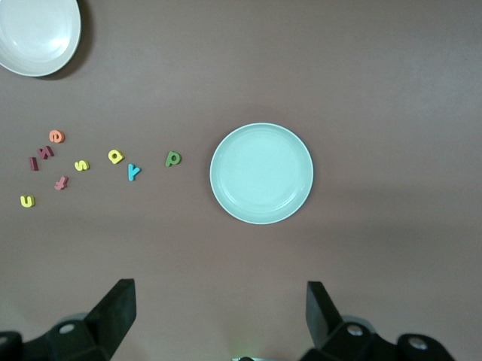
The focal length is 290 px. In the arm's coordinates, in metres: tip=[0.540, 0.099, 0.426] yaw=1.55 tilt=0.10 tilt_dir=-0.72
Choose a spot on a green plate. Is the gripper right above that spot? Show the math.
Green plate: at (261, 165)
Where the gripper would land: (248, 171)
Offset right in the image: about 0.026 m
Offset up in the image: about 0.013 m
Image right, in the arm's axes = (cos(yaw), sin(yaw)) = (cos(1.55), sin(1.55)) = (0.021, 1.000)
Image up, in the arm's axes = (-sin(yaw), cos(yaw)) = (-1.000, 0.021)
Move = offset right * image right + offset up * image up = 0.026 * (0.021, 1.000) + 0.013 * (-1.000, 0.021) = (-0.012, 0.026) m
Target = tip + move = (0.540, 0.099) + (-0.012, 0.026) = (0.528, 0.125) m
Distance to move = sqrt((-0.012)^2 + 0.026^2) = 0.029 m
Lined up (within 0.02 m)? 0.029 >= 0.02, so no
